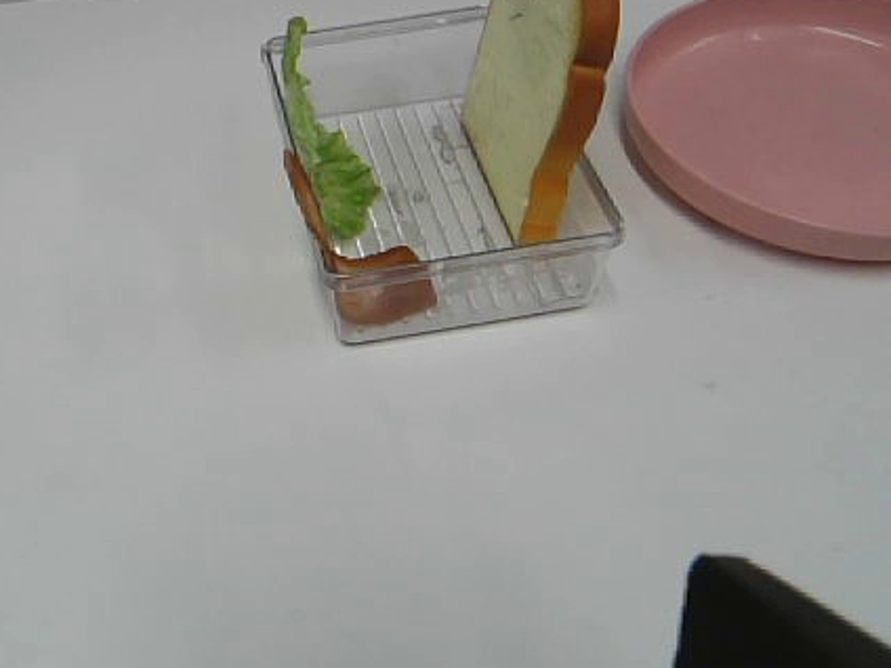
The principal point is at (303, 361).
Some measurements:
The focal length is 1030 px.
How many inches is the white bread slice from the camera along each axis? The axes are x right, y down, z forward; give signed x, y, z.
(4.3, -5.8, 17.9)
